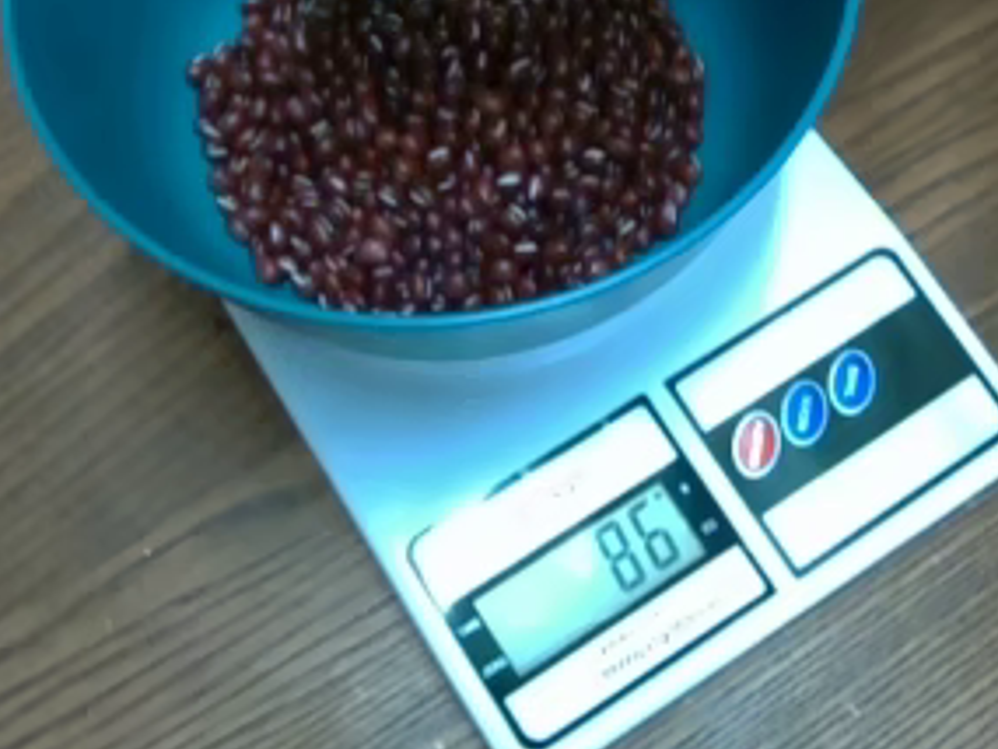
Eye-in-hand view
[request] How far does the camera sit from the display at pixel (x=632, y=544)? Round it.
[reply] Roughly 27cm.
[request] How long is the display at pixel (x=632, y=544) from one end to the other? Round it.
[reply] around 5cm
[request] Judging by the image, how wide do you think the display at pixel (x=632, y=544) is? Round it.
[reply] The display at pixel (x=632, y=544): about 2cm.
